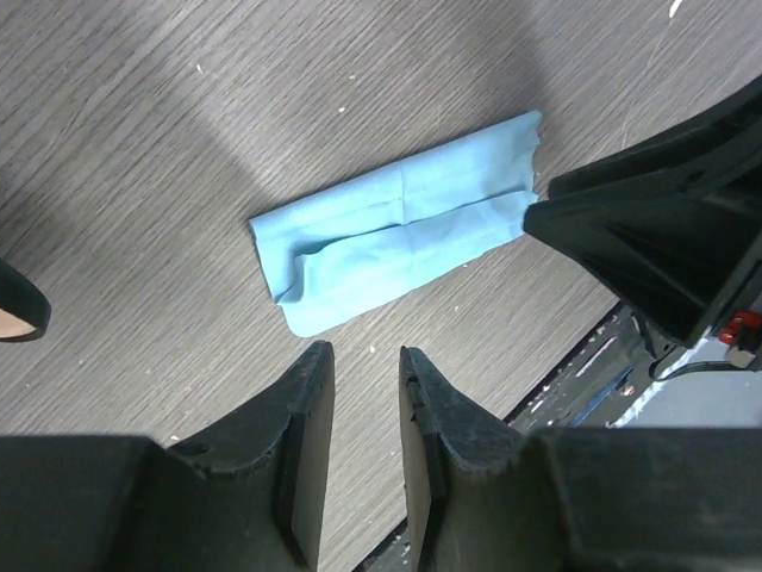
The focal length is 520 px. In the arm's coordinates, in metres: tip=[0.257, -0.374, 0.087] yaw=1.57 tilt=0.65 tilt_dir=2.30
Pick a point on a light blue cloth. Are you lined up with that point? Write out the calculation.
Light blue cloth: pixel (363, 241)
Where the gripper would land if lowered straight down: (281, 268)
Offset right in the image ≈ 0.036 m
Offset up in the image ≈ 0.005 m
Image right, in the arm's axes = (cos(yaw), sin(yaw)) = (cos(1.57), sin(1.57)) = (0.001, 1.000)
Image up, in the arm's axes = (-sin(yaw), cos(yaw)) = (-1.000, 0.001)
Move = offset right × image right + offset up × image up = 0.036 × (0.001, 1.000) + 0.005 × (-1.000, 0.001) = (-0.005, 0.036) m
Target = tip + move = (0.257, -0.374) + (-0.005, 0.036) = (0.252, -0.338) m
Length of the move = √((-0.005)² + 0.036²) = 0.036 m
Lined up (within 0.02 m)? 0.036 ≥ 0.02, so no
